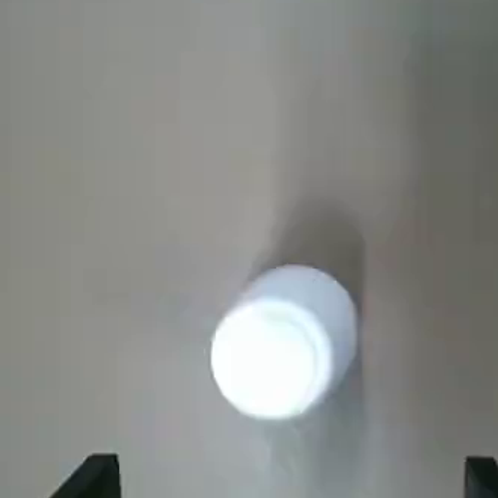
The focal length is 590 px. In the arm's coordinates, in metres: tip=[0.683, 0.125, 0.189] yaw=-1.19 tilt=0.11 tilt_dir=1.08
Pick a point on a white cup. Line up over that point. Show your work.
White cup: at (282, 338)
Going straight down, the gripper lands at: (330, 380)
Gap right in the picture ≈ -0.020 m
Gap up in the picture ≈ 0.020 m
Picture right, in the arm's axes = (cos(yaw), sin(yaw)) = (cos(-1.19), sin(-1.19)) = (0.372, -0.928)
Picture up, in the arm's axes = (-sin(yaw), cos(yaw)) = (0.928, 0.372)
Move = gap right × picture right + gap up × picture up = -0.020 × (0.372, -0.928) + 0.020 × (0.928, 0.372) = (0.011, 0.026) m
Target = tip + move = (0.683, 0.125) + (0.011, 0.026) = (0.694, 0.151) m
Length of the move = √(0.011² + 0.026²) = 0.028 m
Already lined up (within 0.02 m)? 0.028 ≥ 0.02, so no
